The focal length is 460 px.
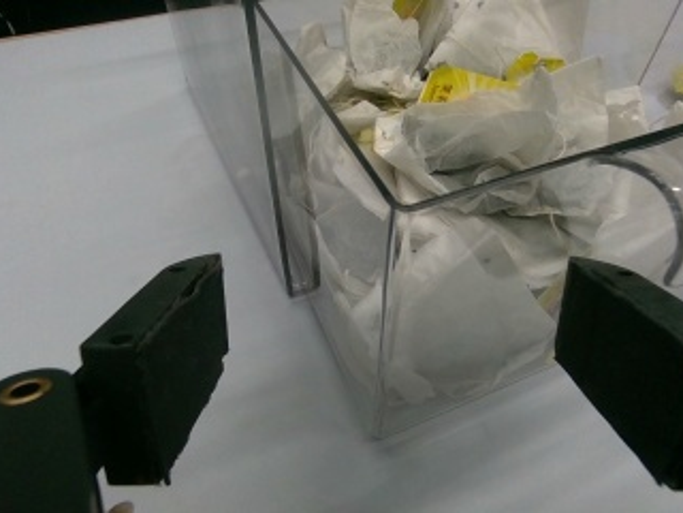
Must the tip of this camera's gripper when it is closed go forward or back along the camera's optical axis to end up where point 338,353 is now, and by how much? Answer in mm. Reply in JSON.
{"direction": "forward", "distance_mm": 46}

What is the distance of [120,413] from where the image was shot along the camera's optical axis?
6.9cm

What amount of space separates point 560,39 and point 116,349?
19.7 centimetres

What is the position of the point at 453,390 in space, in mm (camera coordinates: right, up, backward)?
(34, -41, -141)

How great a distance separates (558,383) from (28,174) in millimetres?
265

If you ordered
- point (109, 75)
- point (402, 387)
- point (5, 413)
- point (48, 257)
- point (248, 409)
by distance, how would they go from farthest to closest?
point (109, 75)
point (48, 257)
point (248, 409)
point (402, 387)
point (5, 413)

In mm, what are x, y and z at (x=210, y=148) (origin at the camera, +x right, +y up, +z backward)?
(-71, 59, -252)

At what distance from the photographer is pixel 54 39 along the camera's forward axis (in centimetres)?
34.4

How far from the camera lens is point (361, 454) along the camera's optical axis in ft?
0.478

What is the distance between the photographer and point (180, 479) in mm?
141

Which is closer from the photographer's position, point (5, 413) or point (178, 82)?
point (5, 413)

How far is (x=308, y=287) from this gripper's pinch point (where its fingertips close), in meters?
0.066

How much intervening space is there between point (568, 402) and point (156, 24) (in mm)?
379

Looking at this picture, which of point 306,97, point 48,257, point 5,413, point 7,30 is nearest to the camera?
point 5,413

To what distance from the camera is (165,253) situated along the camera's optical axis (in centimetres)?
20.3

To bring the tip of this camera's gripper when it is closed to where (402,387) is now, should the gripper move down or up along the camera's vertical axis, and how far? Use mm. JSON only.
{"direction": "down", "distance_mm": 28}

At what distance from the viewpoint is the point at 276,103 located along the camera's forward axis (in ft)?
0.383

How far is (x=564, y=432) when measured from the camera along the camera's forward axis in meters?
0.149

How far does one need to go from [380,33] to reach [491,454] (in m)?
0.155

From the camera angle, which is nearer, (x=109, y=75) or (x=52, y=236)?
(x=52, y=236)

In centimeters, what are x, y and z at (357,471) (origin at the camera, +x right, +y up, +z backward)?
(0.5, -6.6, -14.2)

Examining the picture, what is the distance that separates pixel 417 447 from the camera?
147 mm

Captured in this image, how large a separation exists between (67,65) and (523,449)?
35.7 cm

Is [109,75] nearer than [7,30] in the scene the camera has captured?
Yes

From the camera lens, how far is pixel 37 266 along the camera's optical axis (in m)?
0.199

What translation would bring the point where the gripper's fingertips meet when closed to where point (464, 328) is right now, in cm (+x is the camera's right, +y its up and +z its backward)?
(2.0, -1.0, -0.1)

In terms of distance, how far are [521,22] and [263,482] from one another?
0.617 feet
